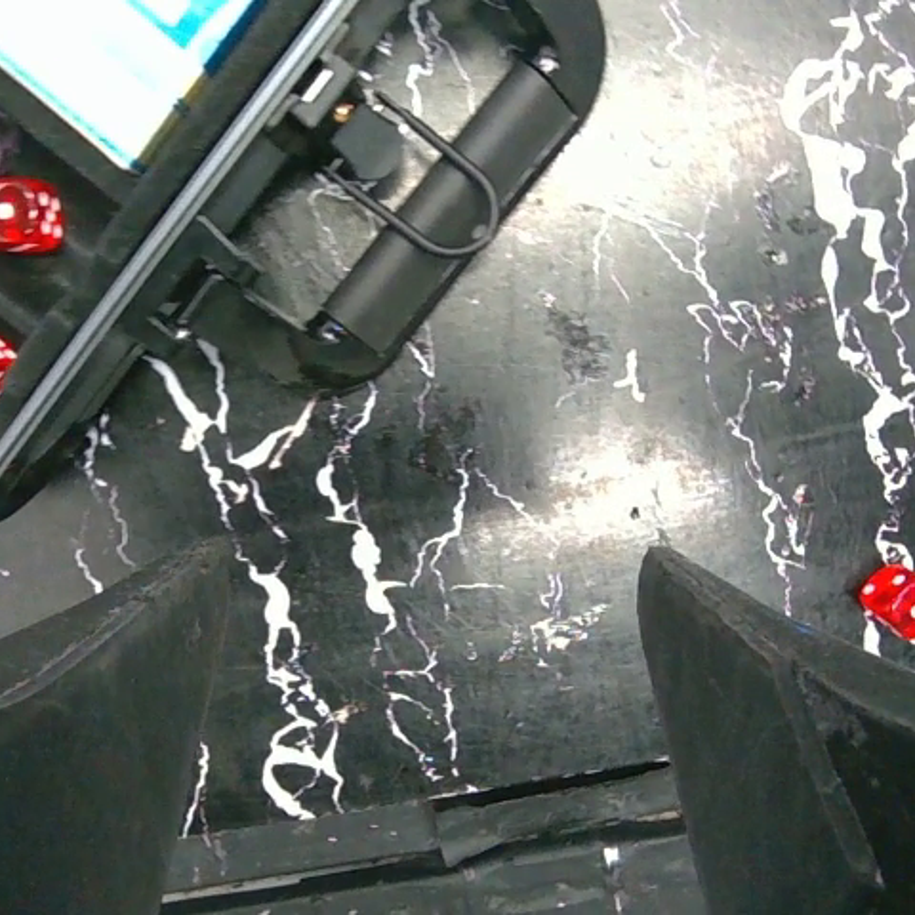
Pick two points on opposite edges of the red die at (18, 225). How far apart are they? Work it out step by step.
Real span: about 2.0 cm
Edges: (18, 178), (18, 252)
Apparent span = 252 - 178 = 74 px
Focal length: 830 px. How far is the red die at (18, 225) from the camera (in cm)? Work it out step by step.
Depth = focal length * real span / apparent span = 830 * 2.0 / 74 = 22.4 cm
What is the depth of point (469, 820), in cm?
28.7
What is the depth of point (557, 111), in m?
0.226
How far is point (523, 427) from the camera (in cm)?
26.1
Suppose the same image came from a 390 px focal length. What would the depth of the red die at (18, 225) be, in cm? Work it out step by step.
Depth = focal length * real span / apparent span = 390 * 2.0 / 74 = 10.5 cm
